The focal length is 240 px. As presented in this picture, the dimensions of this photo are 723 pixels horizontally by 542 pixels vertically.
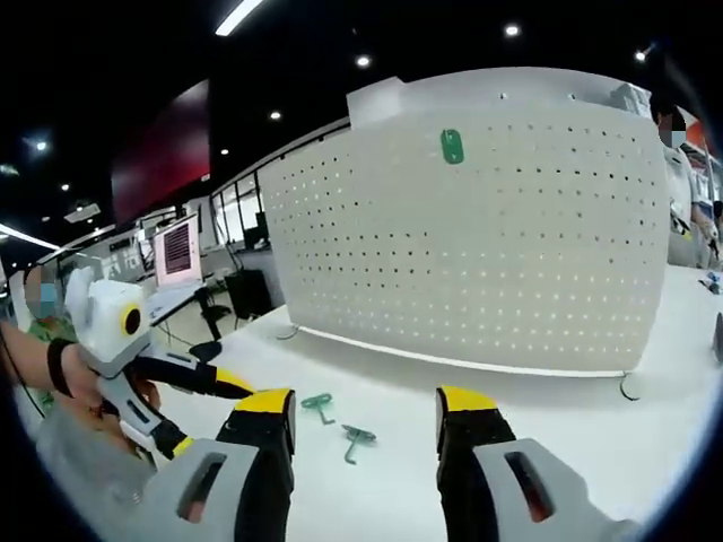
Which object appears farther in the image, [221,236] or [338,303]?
[221,236]

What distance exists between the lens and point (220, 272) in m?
4.203

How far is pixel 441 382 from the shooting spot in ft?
1.028

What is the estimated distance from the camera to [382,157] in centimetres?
29.7

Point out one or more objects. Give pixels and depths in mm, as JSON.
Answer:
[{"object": "loose hooks", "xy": [319, 402], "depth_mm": 298}, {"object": "lit screen", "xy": [181, 251], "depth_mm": 646}, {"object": "mounted hook", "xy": [452, 147], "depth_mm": 243}, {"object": "pegboard", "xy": [486, 248], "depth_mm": 266}]

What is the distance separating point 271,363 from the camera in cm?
42.1

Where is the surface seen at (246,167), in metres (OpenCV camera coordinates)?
(-2.706, -2.556, 4.532)

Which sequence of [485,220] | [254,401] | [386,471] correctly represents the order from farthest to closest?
1. [485,220]
2. [386,471]
3. [254,401]

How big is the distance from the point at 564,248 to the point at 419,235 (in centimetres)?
19.3

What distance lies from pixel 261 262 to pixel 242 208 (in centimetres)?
337.4

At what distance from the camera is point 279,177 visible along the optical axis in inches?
16.36

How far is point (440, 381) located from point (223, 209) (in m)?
6.411

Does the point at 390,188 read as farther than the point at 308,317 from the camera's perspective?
No

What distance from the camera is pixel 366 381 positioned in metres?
0.346

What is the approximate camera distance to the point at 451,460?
62mm

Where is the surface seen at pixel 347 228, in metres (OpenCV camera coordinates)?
(-0.029, -0.081, 0.371)

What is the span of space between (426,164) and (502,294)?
0.192 m

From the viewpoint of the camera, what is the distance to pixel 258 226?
2.673 meters
